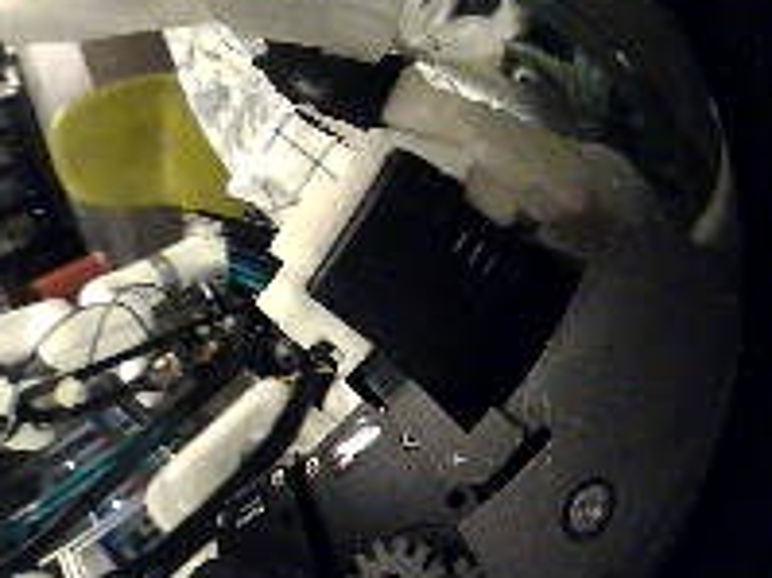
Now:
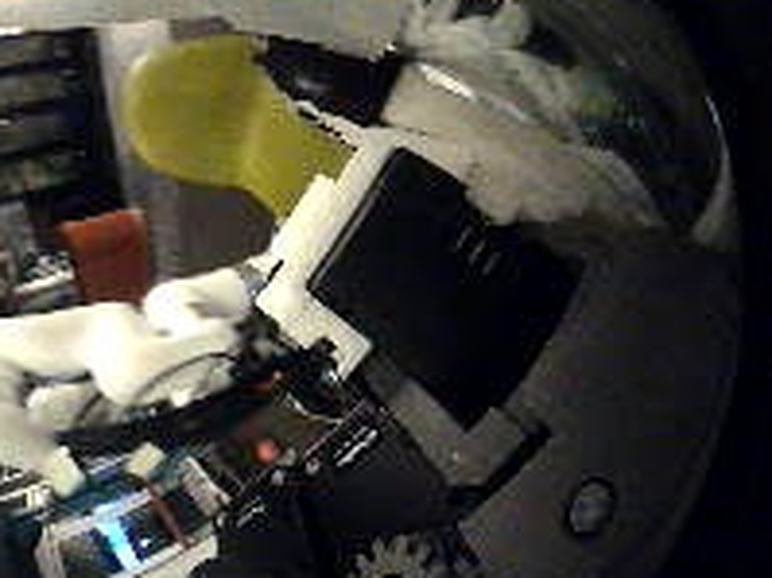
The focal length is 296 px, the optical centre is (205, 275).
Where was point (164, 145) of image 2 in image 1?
[91, 183]
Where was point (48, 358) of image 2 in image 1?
[3, 346]
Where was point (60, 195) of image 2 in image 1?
[25, 256]
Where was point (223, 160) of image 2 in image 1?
[147, 185]
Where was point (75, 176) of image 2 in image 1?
[36, 235]
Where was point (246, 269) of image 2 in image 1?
[158, 259]
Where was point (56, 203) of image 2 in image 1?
[23, 264]
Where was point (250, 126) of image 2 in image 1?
[162, 150]
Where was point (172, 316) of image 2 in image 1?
[95, 301]
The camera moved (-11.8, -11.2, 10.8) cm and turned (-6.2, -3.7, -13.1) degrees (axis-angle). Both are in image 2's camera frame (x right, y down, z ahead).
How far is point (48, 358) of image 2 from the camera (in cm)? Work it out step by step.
Match in image 1: (3, 346)
Lens distortion: too large to triangulate
Depth by eye ≈ 34.2 cm
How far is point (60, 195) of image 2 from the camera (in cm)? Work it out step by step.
Match in image 1: (25, 256)
Lens distortion: too large to triangulate
Depth by eye ≈ 322.3 cm
